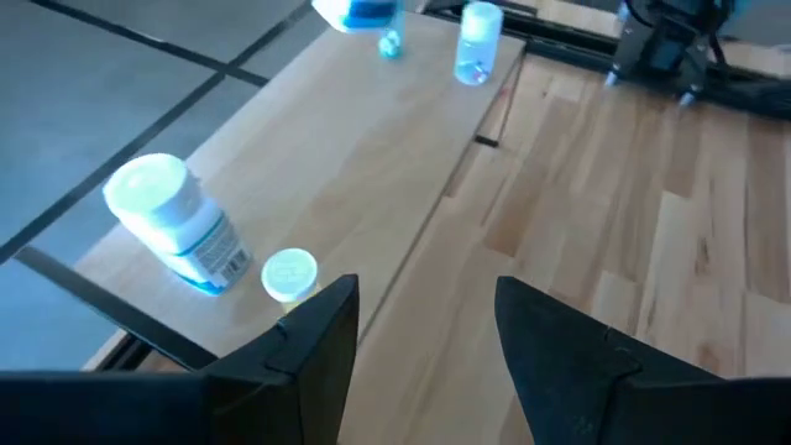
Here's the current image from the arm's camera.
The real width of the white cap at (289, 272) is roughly 2.6 cm.
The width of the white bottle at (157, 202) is 3.9 cm.
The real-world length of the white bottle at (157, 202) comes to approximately 8.8 cm.
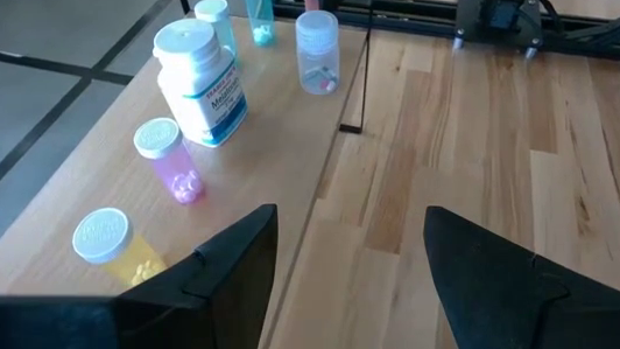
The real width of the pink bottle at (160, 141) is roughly 2.1 cm.
